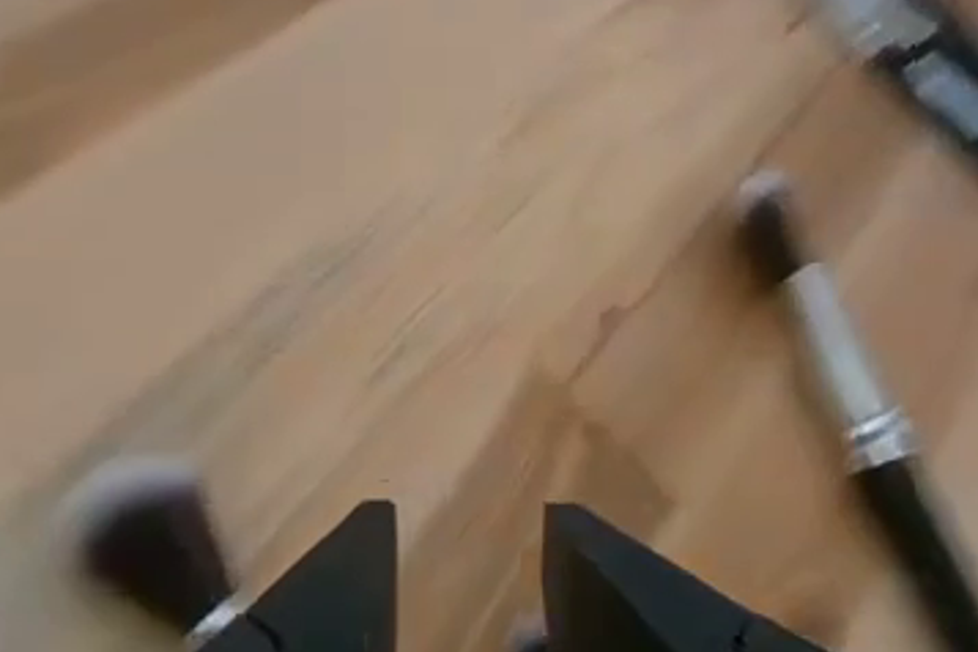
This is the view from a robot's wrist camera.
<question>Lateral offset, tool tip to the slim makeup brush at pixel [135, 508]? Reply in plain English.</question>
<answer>53 mm left, approximately.</answer>
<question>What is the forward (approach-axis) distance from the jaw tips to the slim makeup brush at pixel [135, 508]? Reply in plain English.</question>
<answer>34 mm from the fingertips.</answer>
